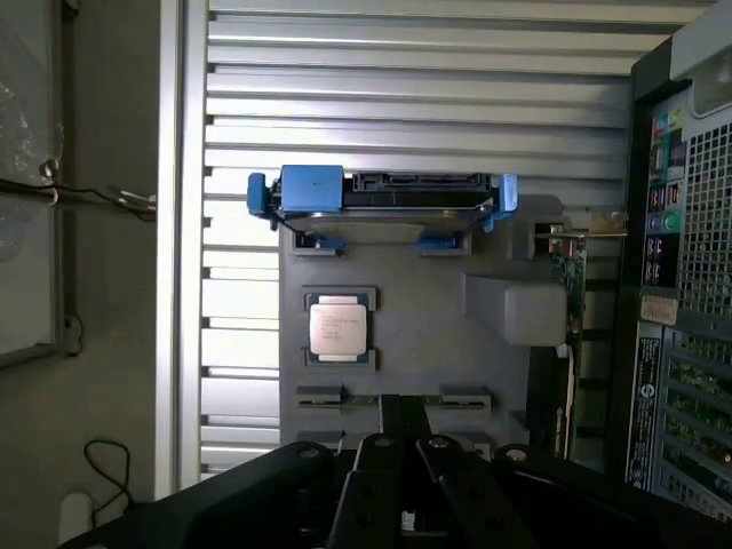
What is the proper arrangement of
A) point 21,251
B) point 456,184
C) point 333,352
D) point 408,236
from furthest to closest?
1. point 21,251
2. point 333,352
3. point 408,236
4. point 456,184

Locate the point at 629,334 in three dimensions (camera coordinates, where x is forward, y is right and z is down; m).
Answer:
(0.335, 0.199, 0.041)

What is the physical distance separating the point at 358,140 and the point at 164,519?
0.32m

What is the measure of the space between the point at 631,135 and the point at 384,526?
0.35m

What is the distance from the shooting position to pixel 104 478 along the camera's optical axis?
4.163 feet

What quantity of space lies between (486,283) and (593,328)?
0.14 metres

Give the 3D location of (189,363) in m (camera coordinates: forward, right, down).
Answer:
(0.364, -0.142, 0.068)

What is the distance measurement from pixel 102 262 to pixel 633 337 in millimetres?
1292

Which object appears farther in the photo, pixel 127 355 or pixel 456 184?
pixel 127 355

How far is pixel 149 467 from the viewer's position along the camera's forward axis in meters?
1.26

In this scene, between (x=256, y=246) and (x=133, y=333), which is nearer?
(x=256, y=246)

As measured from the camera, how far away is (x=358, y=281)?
1.141 feet

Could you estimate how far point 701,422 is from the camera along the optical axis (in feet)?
0.95

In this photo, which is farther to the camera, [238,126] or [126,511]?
[126,511]

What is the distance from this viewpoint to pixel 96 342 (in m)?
1.25

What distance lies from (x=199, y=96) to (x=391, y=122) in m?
0.15

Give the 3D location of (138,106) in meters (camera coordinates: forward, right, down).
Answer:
(1.204, -0.610, -0.467)

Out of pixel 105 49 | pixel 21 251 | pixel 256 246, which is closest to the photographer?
pixel 256 246

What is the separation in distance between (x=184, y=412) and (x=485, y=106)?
0.34m

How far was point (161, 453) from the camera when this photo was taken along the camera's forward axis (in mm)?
365

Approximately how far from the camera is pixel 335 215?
0.20m

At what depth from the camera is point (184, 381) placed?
1.197 ft

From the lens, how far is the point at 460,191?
197mm
